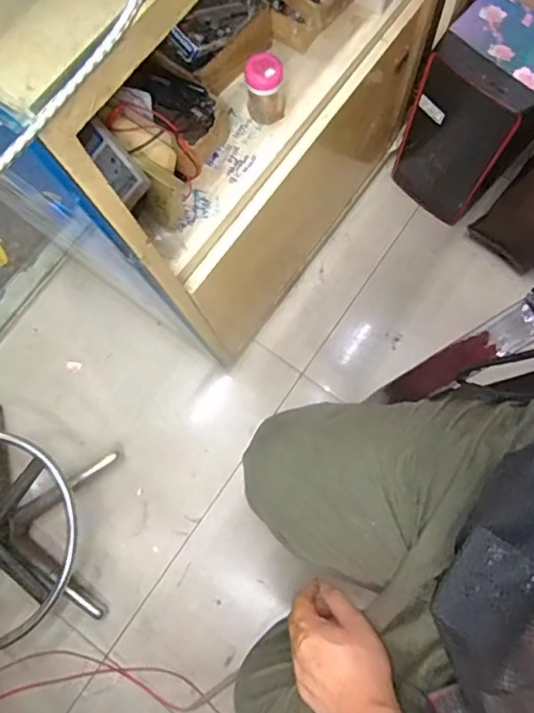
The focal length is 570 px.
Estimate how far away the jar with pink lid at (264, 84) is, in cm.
66.4
